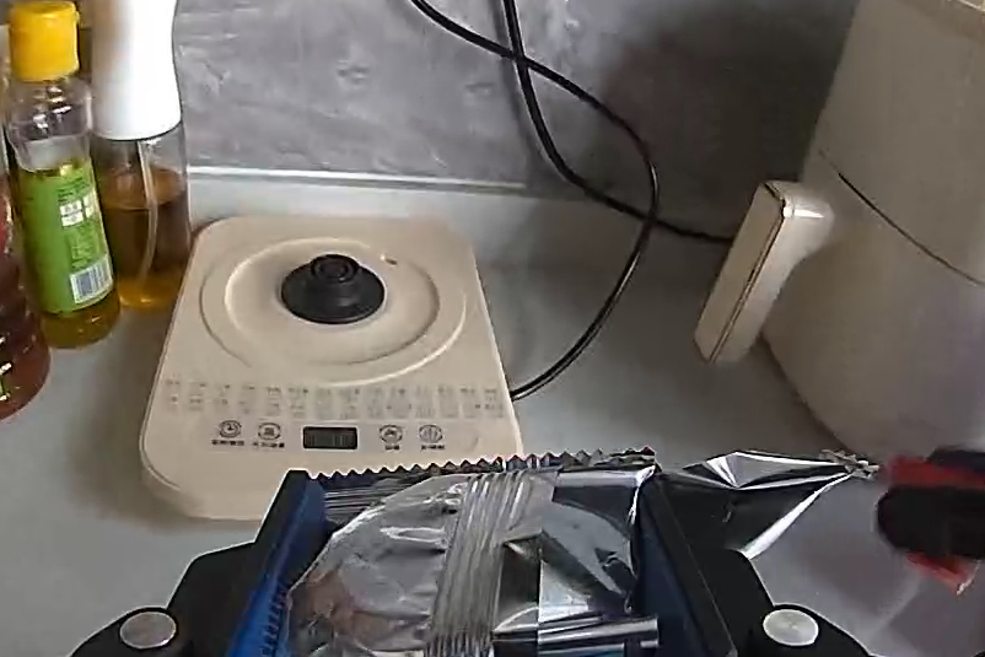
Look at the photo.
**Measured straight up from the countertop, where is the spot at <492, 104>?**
It's 0.105 m up.

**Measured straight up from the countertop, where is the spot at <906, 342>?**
It's 0.084 m up.

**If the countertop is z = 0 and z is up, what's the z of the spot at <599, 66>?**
Its height is 0.138 m.

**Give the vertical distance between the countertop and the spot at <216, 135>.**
It's 0.075 m up.

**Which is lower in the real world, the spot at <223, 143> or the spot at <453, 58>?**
It's the spot at <223, 143>.

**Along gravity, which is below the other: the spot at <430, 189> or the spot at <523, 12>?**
It's the spot at <430, 189>.

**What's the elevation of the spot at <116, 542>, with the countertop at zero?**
Its height is 0.000 m.

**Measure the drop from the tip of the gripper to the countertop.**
The tips are 0.164 m up.

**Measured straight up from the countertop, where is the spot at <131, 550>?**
It's 0.000 m up.

